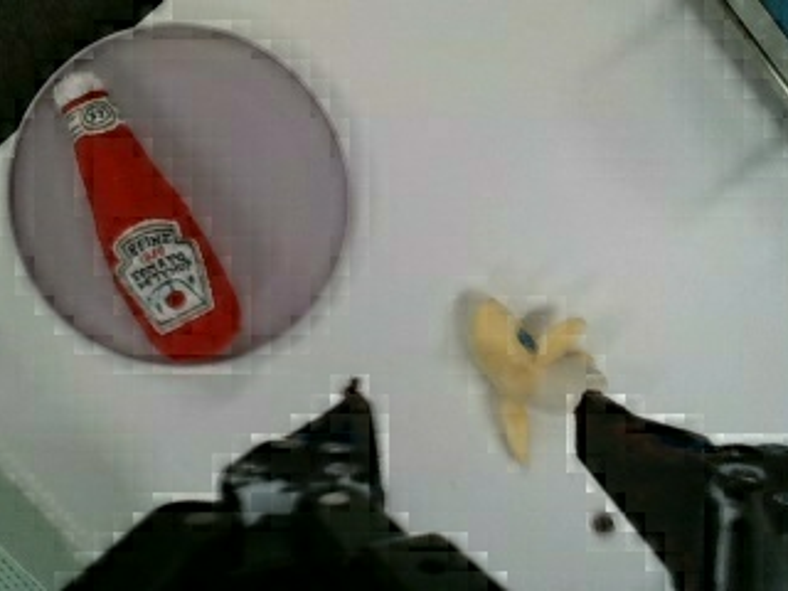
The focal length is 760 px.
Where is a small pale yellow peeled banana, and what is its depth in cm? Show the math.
Location: (518, 355)
Opposite edges: (493, 386), (583, 351)
Size in the image = sqrt((583 - 493)^2 + (386 - 351)^2) = 97 px
Real size ≈ 7.3 cm
Distance = focal length * real size / size in the image = 760 * 7.3 / 97 = 57.2 cm
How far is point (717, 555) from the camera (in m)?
0.13
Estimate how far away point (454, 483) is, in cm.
56.0
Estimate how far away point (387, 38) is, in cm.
56.8
